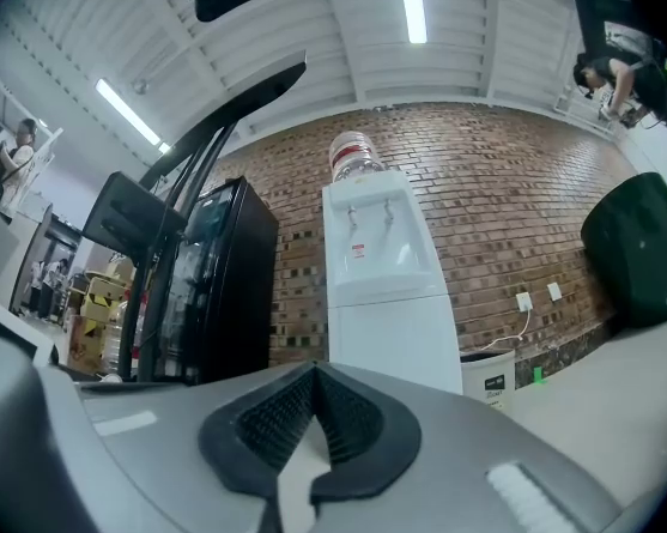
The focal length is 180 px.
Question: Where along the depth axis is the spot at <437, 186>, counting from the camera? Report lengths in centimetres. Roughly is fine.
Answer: 99 cm

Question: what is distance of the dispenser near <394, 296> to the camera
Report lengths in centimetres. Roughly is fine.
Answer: 41 cm

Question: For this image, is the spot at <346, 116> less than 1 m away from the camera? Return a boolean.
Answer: False

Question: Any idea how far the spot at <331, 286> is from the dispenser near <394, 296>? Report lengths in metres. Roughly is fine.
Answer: 0.16 m

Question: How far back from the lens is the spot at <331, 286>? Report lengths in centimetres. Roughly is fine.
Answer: 46 cm

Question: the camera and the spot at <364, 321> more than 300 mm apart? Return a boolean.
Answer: True

